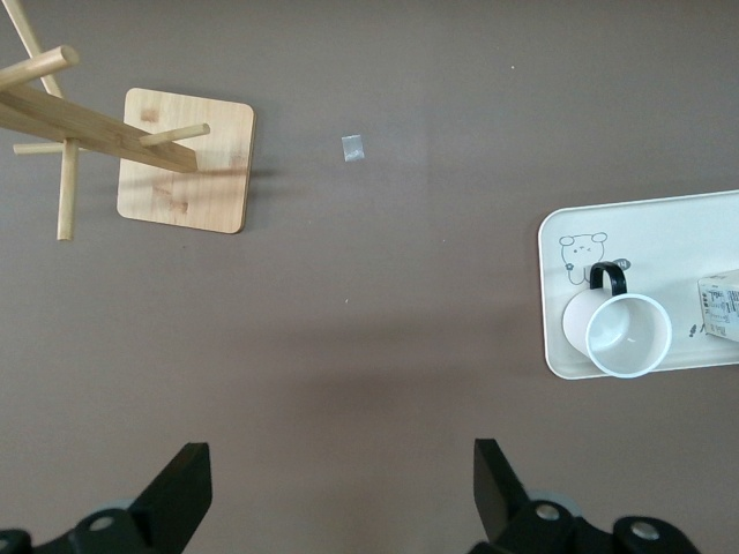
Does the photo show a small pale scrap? Yes
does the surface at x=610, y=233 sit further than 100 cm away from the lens No
